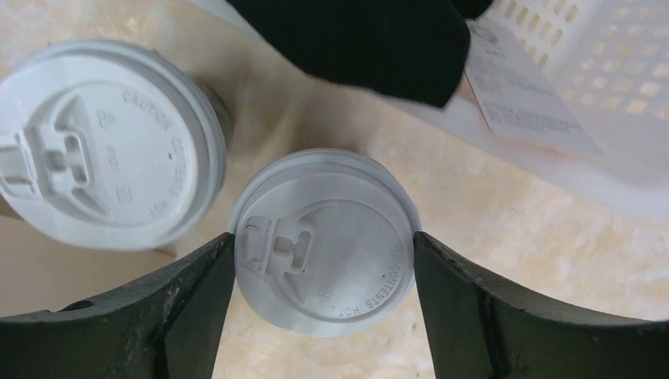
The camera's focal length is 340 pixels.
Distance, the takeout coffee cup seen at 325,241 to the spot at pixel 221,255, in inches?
Roughly 1.6 inches

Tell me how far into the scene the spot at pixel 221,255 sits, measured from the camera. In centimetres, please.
Roughly 12.1 centimetres

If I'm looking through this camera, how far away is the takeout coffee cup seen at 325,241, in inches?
Roughly 5.6 inches

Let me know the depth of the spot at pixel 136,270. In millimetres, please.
Roughly 262 millimetres

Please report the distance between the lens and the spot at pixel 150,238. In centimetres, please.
Roughly 14.5 centimetres

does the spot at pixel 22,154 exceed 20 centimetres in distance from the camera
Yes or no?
No

